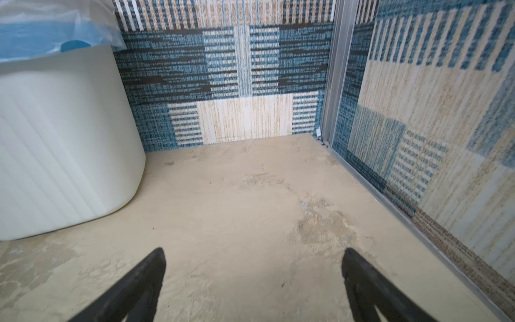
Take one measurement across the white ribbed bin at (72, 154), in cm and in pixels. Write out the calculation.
Physical span ≈ 20.8 cm
Opposite edges: (46, 56), (77, 223)
Span in the image = √((77 - 46)² + (223 - 56)²) = 170 px
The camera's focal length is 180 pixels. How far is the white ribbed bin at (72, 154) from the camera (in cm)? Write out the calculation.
Distance from the camera = focal length · physical span / span in the image = 180 · 20.8 / 170 = 22.0 cm
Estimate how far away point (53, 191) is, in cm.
23.3
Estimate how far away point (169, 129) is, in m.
0.473
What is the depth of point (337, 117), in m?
0.491
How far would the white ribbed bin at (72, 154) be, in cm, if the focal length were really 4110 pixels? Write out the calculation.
Distance from the camera = focal length · physical span / span in the image = 4110 · 20.8 / 170 = 502.9 cm
